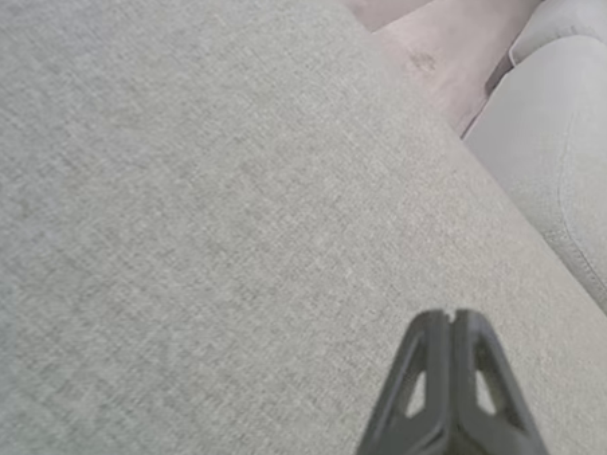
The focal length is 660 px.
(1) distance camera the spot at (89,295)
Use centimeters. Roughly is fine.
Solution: ~16 cm
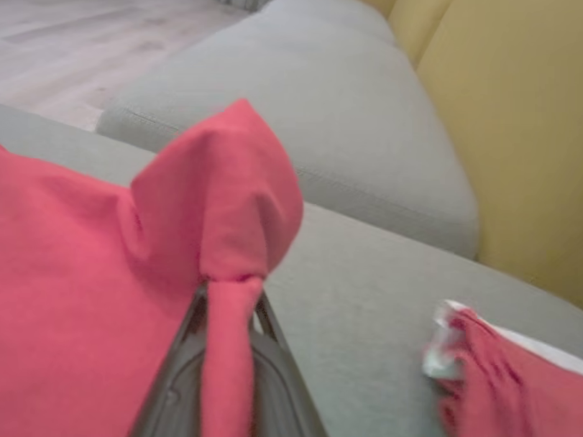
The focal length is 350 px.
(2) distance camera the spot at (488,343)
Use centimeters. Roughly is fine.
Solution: ~18 cm
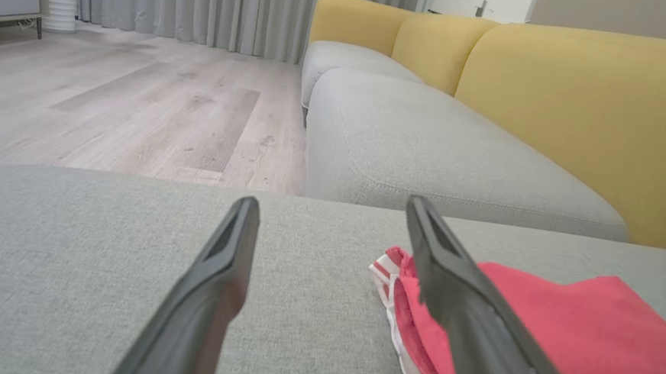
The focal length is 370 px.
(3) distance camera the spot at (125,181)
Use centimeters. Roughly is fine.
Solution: ~37 cm
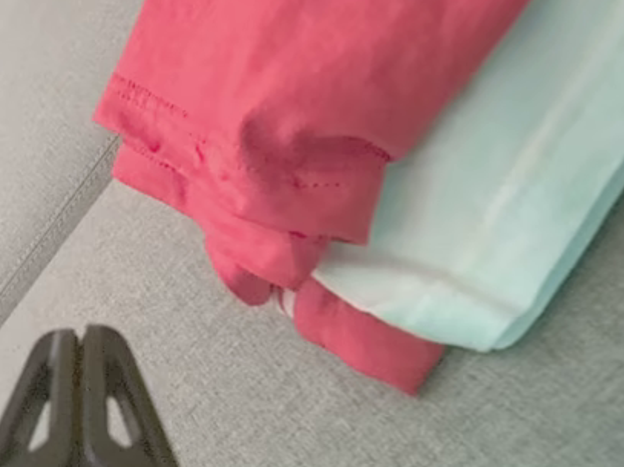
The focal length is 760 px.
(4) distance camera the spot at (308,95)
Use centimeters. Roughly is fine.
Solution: ~18 cm
